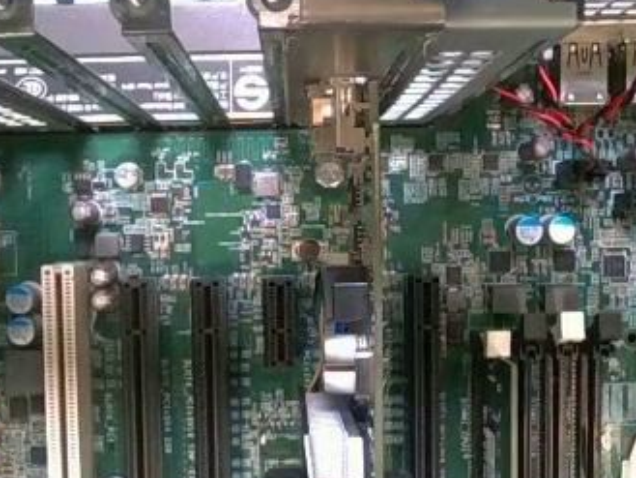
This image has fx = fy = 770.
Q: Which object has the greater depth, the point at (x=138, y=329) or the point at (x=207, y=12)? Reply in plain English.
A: It's the point at (x=138, y=329).
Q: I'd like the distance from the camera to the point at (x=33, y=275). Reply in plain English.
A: Around 21.7 cm.
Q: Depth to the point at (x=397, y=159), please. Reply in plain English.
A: Somewhere near 22.0 cm.
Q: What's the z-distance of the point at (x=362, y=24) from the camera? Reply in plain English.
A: About 11.4 cm from the camera.
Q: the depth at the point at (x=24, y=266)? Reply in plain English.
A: Looks like 21.7 cm.
